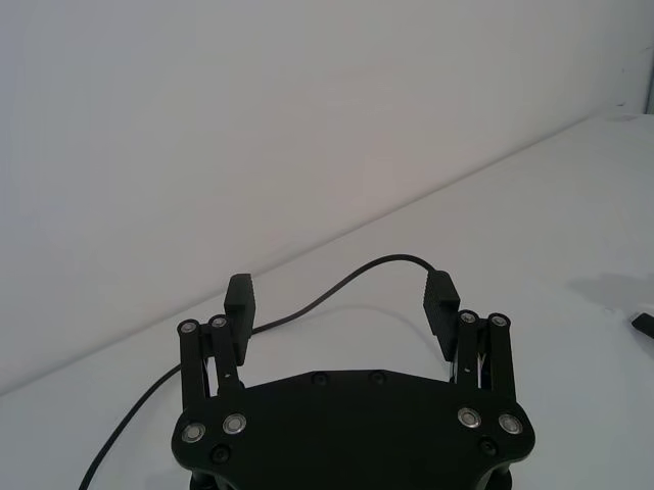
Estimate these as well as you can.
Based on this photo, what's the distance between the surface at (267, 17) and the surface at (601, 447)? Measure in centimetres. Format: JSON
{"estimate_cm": 41.2}

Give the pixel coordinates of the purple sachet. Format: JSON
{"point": null}

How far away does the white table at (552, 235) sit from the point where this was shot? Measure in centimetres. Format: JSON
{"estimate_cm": 41.5}

